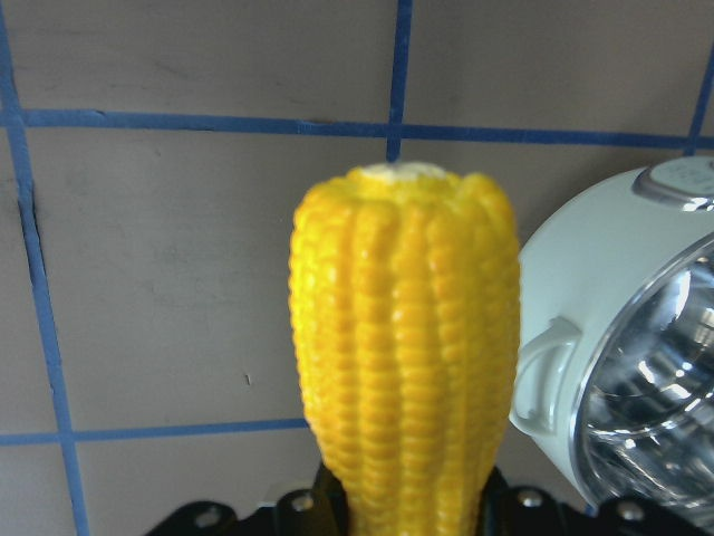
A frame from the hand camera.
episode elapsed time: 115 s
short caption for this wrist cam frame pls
Corn cob above a blue-lined grey surface
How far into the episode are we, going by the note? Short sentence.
The episode is 115 s in.
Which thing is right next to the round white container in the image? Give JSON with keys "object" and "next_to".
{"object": "yellow corn cob", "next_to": "round white container"}
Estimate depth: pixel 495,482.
about 4.8 inches
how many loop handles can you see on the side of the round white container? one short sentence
One loop handle is visible.
